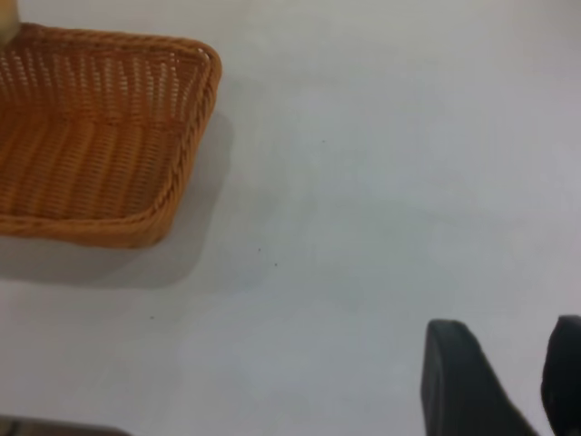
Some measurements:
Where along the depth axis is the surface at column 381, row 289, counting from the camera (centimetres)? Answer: 45.7
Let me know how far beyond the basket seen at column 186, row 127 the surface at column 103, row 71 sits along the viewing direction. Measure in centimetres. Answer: 6.8
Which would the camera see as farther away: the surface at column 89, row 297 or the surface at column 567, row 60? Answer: surface at column 567, row 60
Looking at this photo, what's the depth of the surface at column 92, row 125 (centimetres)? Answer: 52.2
